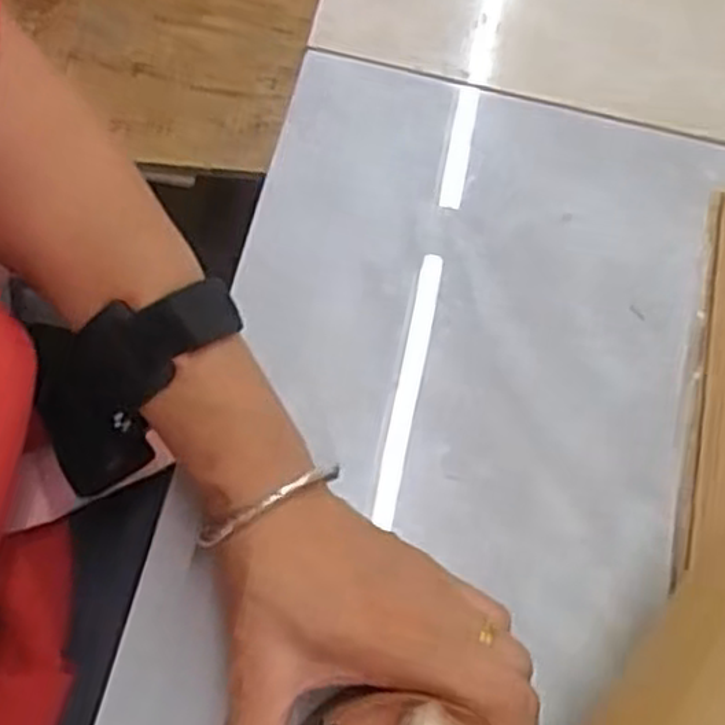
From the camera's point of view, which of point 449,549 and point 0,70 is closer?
point 0,70

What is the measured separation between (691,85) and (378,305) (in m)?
0.20

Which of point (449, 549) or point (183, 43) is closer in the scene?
point (449, 549)

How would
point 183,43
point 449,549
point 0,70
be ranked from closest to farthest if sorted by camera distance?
point 0,70
point 449,549
point 183,43

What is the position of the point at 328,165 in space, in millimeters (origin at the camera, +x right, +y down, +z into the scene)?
(-17, -95, 436)

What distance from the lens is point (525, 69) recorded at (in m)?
0.45

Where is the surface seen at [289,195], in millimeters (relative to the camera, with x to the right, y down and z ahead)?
(-36, -80, 431)

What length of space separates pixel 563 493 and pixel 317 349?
0.396 feet

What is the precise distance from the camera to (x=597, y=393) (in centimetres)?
40.9

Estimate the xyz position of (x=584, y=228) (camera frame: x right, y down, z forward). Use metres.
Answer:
(0.103, -0.063, 0.431)

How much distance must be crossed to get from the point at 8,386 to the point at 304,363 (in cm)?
13.6

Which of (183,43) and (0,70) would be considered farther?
(183,43)

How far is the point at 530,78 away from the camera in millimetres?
452

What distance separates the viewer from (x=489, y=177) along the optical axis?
17.17 inches

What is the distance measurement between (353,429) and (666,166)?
0.654 feet

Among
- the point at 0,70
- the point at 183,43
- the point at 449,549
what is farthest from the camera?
the point at 183,43

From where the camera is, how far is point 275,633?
12.35 inches

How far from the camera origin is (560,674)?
369mm

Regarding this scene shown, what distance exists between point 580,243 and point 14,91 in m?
0.26

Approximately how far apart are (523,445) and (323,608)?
0.424 ft

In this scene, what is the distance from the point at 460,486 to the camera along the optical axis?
391 millimetres

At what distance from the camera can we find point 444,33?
455 mm

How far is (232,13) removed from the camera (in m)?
0.76
